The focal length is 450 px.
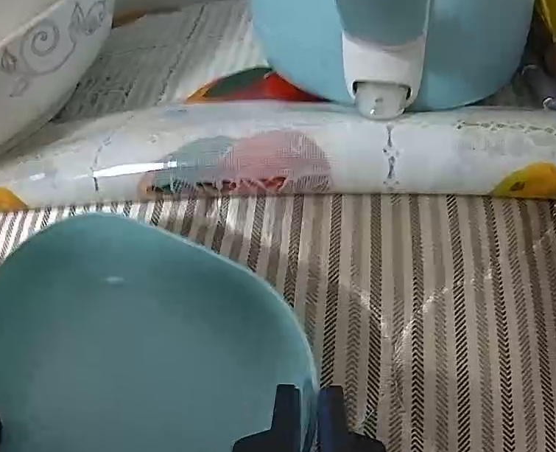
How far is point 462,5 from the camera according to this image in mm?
151

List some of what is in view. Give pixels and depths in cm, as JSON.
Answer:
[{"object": "teal plate", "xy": [122, 363], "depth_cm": 15.3}]

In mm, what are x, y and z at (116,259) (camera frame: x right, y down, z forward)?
(-61, 11, 163)

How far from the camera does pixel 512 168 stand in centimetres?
15.6

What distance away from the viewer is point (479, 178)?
161mm

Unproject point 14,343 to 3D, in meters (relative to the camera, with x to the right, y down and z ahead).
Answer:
(-0.107, 0.043, 0.156)

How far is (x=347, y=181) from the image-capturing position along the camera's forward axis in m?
0.171

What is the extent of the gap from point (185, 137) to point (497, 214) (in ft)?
0.433

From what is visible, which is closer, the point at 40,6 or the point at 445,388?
the point at 445,388

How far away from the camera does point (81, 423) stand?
14.4cm

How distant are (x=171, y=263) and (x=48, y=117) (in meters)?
0.147

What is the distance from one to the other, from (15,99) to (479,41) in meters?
0.213

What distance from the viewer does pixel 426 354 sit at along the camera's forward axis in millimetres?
145

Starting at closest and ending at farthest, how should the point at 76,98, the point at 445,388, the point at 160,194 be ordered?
1. the point at 445,388
2. the point at 160,194
3. the point at 76,98

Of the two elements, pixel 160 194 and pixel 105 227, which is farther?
pixel 160 194

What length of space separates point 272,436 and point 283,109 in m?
0.140

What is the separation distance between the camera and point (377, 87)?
0.580 feet

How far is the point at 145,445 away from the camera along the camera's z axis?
138 millimetres
